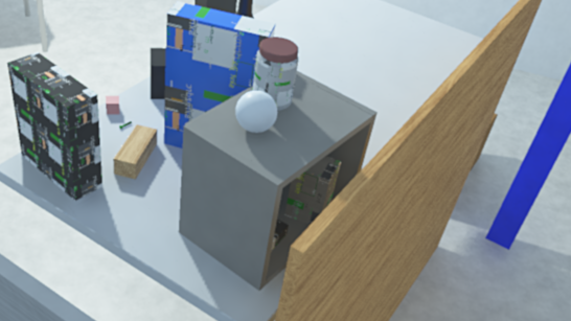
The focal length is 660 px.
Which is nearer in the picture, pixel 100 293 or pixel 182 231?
pixel 182 231

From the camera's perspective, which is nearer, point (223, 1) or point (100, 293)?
point (100, 293)

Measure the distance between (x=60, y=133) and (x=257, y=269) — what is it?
428 mm

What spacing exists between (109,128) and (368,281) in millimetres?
667

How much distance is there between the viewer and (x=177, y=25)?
122.4cm

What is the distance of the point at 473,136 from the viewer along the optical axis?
1.914 meters

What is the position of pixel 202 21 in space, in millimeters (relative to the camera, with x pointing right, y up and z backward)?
(-153, 256, -1208)

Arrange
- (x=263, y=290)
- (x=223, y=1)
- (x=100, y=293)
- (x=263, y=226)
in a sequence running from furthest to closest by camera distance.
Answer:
(x=223, y=1)
(x=100, y=293)
(x=263, y=290)
(x=263, y=226)

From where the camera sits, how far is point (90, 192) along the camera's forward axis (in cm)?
125.5

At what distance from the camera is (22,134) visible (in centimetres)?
126.6

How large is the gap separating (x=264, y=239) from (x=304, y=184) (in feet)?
0.598

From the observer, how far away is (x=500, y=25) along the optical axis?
1.522 meters

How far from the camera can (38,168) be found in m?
1.286

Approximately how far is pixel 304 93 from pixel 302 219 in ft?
0.794

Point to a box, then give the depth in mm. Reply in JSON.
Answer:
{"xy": [56, 123], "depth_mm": 1147}

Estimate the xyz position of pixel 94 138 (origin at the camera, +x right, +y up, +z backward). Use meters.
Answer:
(-0.350, 0.040, -1.189)

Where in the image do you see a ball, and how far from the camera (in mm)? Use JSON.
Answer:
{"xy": [256, 111], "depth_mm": 1025}

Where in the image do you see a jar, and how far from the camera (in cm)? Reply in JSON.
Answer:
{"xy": [276, 69], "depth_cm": 106.7}

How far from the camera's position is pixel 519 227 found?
2.461m

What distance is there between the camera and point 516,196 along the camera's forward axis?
7.891ft
